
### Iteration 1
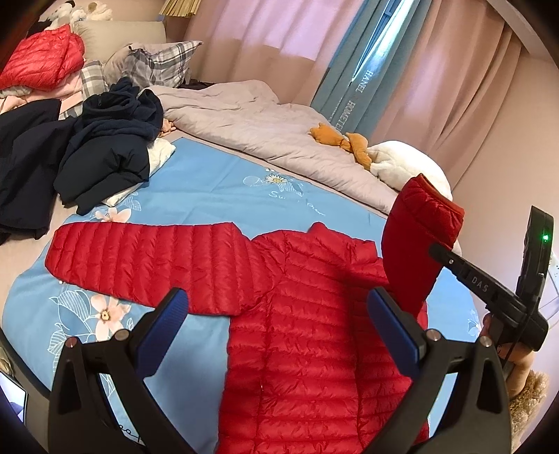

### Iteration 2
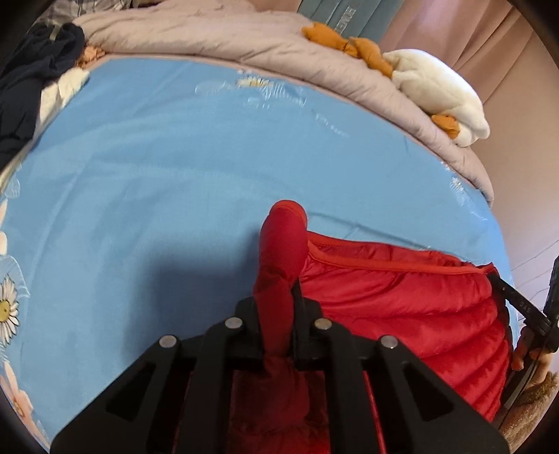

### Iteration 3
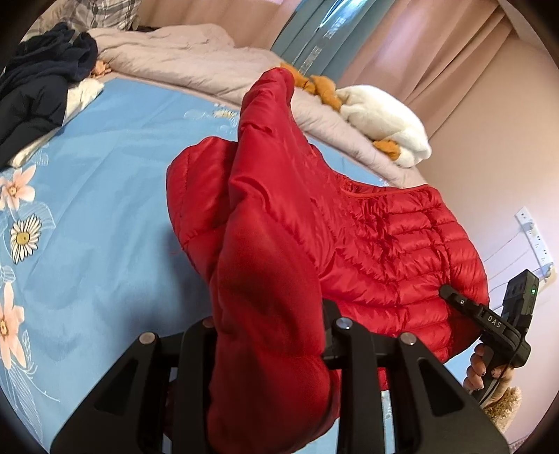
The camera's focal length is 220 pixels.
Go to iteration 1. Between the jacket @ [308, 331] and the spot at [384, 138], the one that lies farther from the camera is the spot at [384, 138].
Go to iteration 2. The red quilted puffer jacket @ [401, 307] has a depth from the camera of 0.160 m.
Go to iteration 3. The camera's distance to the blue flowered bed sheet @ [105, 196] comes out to 0.202 m.
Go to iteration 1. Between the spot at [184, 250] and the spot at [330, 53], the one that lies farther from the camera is the spot at [330, 53].
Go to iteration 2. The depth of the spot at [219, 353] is 0.060 m.
